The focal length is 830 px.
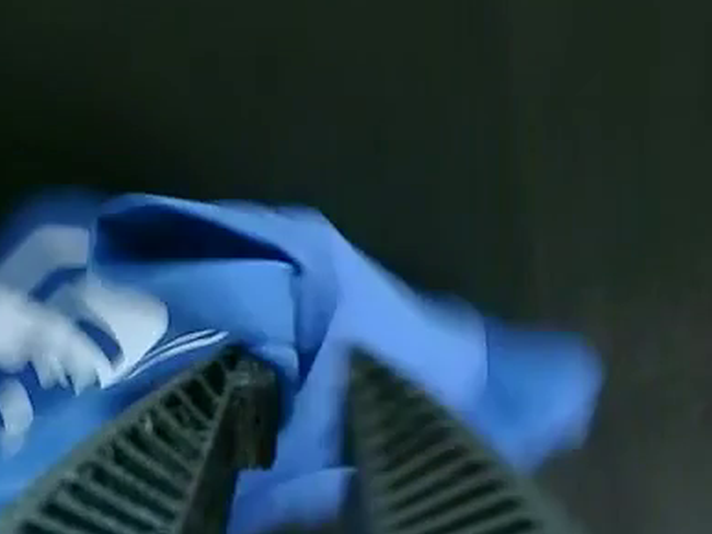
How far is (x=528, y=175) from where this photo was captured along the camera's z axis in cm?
33.8

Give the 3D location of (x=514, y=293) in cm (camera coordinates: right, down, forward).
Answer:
(6.2, 1.0, 32.8)

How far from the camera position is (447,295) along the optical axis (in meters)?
0.329

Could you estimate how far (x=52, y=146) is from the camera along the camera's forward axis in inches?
13.81

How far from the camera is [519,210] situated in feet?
1.099

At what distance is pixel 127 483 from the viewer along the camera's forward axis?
0.098 metres

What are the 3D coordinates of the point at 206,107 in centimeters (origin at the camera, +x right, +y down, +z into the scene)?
(-6.4, -6.8, 35.1)

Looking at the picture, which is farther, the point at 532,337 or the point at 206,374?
the point at 532,337

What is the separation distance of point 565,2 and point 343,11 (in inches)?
3.73

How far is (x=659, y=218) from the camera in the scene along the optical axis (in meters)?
0.332

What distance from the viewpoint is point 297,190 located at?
0.341 meters

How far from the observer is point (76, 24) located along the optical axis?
36.2cm

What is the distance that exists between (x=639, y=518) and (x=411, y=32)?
0.696 feet

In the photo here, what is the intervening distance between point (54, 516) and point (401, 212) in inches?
10.07

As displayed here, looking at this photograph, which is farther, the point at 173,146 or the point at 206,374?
the point at 173,146

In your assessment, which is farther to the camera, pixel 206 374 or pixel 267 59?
pixel 267 59

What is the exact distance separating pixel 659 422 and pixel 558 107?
130 mm

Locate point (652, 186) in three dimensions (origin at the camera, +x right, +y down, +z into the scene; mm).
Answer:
(118, -32, 335)

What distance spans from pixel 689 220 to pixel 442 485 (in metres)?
0.265

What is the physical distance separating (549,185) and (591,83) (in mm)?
48

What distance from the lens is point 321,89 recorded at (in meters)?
0.350
